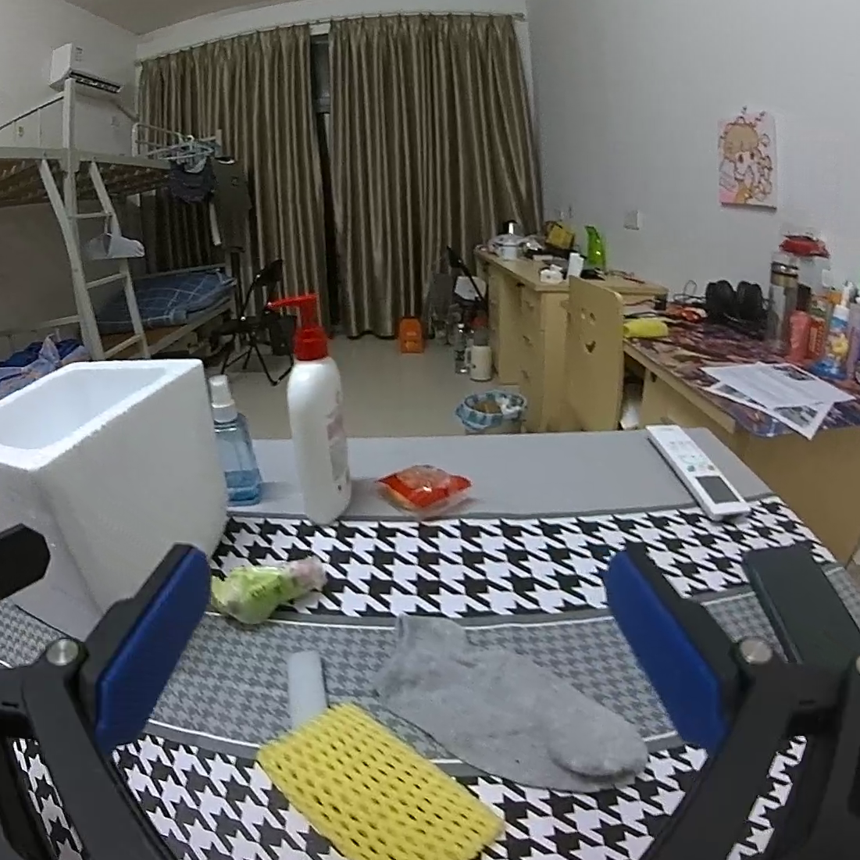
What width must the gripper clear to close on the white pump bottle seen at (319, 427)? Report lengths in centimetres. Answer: 4.8 cm
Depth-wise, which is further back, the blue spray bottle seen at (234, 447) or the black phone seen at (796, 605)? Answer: The blue spray bottle
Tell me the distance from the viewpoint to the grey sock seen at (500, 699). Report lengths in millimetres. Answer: 241 mm
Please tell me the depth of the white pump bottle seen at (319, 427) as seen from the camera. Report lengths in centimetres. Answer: 38.6 cm
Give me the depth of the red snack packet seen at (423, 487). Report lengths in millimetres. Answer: 433 mm
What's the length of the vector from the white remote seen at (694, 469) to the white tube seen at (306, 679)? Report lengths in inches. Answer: 16.4 in
